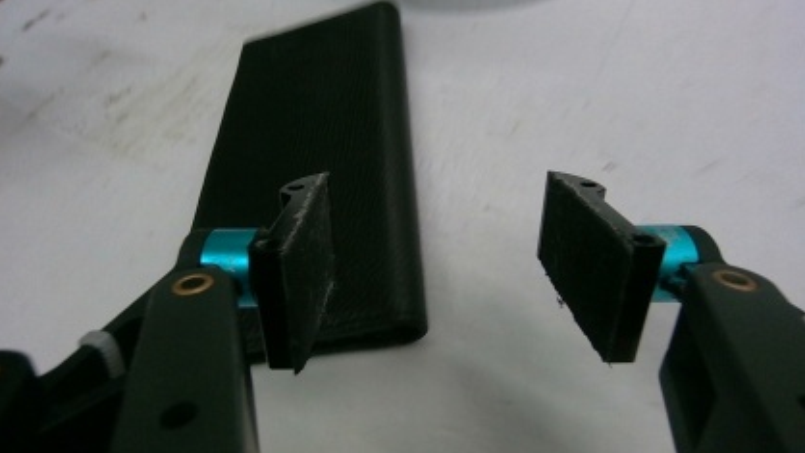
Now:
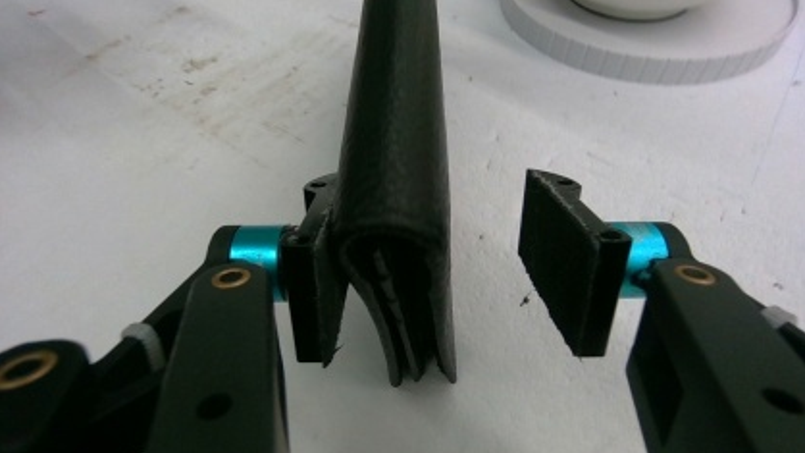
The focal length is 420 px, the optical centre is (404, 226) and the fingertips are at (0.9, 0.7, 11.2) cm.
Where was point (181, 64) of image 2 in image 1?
[102, 101]
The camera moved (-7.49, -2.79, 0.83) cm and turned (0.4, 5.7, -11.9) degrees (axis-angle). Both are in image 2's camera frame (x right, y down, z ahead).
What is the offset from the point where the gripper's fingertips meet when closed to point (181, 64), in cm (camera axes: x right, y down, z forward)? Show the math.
In image 1: (102, 101)
Lens distortion: small
With the camera's turn undone = (102, 101) rotated by (-0.4, -5.7, 11.9) degrees = (71, 26)
Disparity in x = 71 − 181 = -110 px
Pixels from centre = 71 − 404 = -333 px
Depth = (focal length × move right − pixels from centre × move ahead) ÷ disparity = (420 × (-7.49) − (-333) × 0.83) ÷ (-110) = (-3145.8 − (-276.39)) ÷ (-110) = -2869.41 ÷ (-110) = 26.1 cm
Right of the camera = (x − centre x) × depth ÷ focal length = (181 − 404) × 26.1 ÷ 420 = -13.9 cm
Down from the camera = (y − centre y) × depth ÷ focal length = (64 − 226) × 26.1 ÷ 420 = -10.1 cm
Offset = (right, down, depth) − fingertips = (-13.9, -10.1, 26.1) − (0.9, 0.7, 11.2) = (-14.8, -10.8, 14.9) cm
Would closing now pinch that exact spot? no
